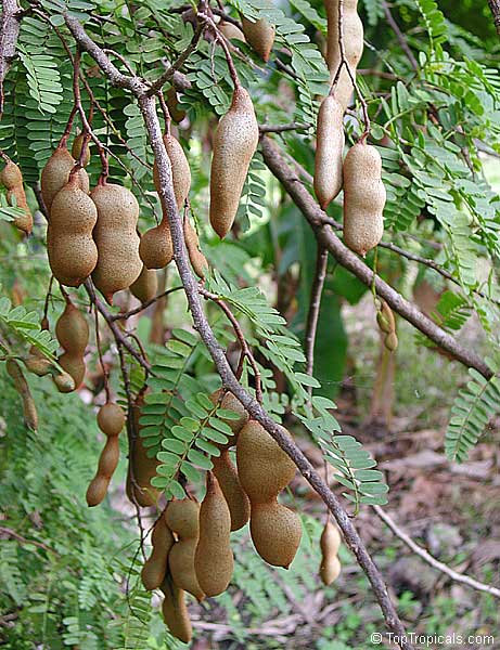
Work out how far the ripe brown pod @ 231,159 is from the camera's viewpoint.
74.8 centimetres
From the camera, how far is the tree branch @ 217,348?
67.1 centimetres
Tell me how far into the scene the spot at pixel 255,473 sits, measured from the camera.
72.6 centimetres
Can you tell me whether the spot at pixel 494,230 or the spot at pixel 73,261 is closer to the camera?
The spot at pixel 73,261
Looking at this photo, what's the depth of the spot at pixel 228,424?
76.5 centimetres
